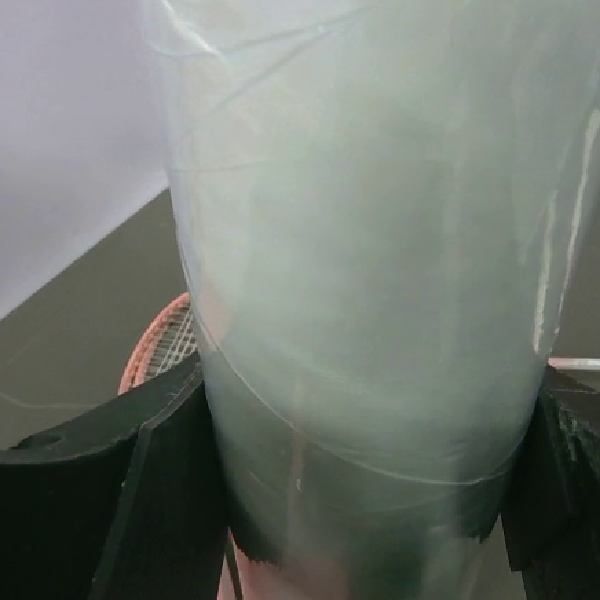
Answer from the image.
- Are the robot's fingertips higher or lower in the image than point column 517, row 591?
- higher
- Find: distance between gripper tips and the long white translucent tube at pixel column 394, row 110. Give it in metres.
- about 0.100 metres
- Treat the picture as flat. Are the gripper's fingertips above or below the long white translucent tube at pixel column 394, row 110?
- below
